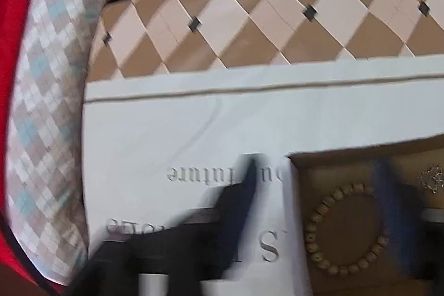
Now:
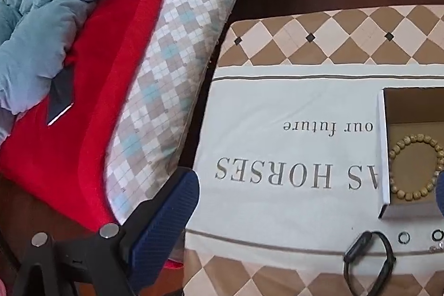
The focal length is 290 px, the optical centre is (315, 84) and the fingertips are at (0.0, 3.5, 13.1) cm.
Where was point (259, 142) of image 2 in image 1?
[143, 198]
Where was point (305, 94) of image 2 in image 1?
[190, 124]
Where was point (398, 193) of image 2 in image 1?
[330, 270]
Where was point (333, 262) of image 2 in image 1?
out of view
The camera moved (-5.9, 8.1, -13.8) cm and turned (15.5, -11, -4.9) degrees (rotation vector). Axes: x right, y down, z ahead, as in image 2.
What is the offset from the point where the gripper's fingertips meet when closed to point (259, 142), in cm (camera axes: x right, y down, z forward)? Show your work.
Same point in image 1: (143, 198)
Lens distortion: too large to triangulate
Depth: about 35.0 cm
Right of the camera: about -7.0 cm
Down from the camera: about 7.2 cm
From the fingertips = (right, down, depth) - fingertips = (-7.0, 7.2, 35.0) - (0.0, 3.5, 13.1) = (-7.0, 3.7, 21.9) cm
Between the fingers? no
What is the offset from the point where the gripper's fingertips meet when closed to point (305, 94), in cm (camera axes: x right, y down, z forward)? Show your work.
Same point in image 1: (190, 124)
Lens distortion: noticeable, but triangulation still works here
Corrected for the turn = (190, 124) rotated by (-15.5, 11, 4.9) degrees = (239, 195)
Parallax in y = 195 - 94 = 101 px
Pixels from centre = 195 - 84 = 111 px
Depth = (focal length * move down - pixels from centre * move ahead) / parallax = (290 * 8.1 - 111 * (-13.8)) / 101 = (2349 - (-1531.8)) / 101 = 3880.8 / 101 = 38.4 cm
Right of the camera = (x - centre x) * depth / focal length = (305 - 315) * 38.4 / 290 = -1.3 cm
Down from the camera = (y - centre y) * depth / focal length = (94 - 84) * 38.4 / 290 = 1.3 cm
From the fingertips = (right, down, depth) - fingertips = (-1.3, 1.3, 38.4) - (0.0, 3.5, 13.1) = (-1.3, -2.2, 25.3) cm
Between the fingers? no
